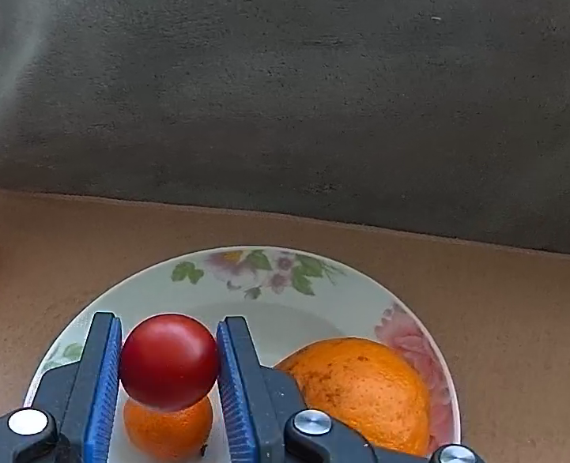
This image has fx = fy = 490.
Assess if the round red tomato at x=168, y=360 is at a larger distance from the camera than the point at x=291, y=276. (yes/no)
No.
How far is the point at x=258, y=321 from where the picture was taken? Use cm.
23 centimeters.
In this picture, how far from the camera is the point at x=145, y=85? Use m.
0.22 meters.
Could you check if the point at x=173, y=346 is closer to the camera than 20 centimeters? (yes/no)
Yes.
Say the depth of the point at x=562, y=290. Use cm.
24 centimeters.
